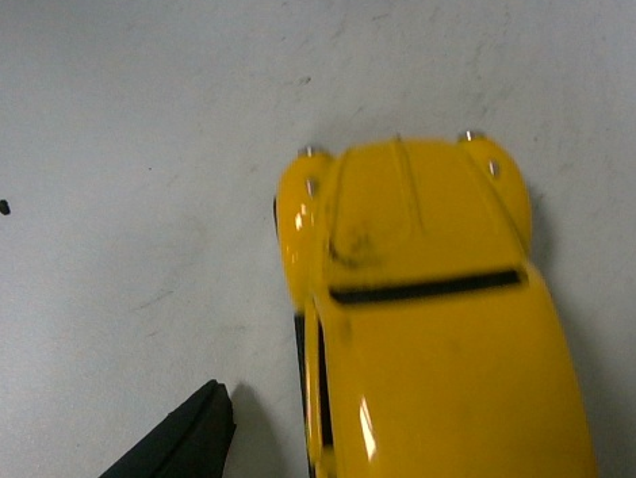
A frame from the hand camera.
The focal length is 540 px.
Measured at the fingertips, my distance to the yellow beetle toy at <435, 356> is 2.2 centimetres.
